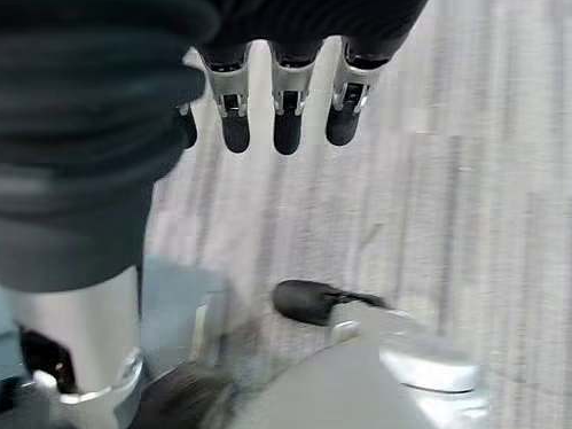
What's the depth of point (x=379, y=268) in this frame? [cm] A rough figure will do.
59 centimeters
I want to know how far point (x=127, y=324) is from the camera. [cm] A rough figure will do.
8 centimeters
In this image, which is closer: point (x=83, y=279) or point (x=534, y=333)?
point (x=83, y=279)
depth of point (x=392, y=213)
[cm] A rough figure will do.
61 centimeters
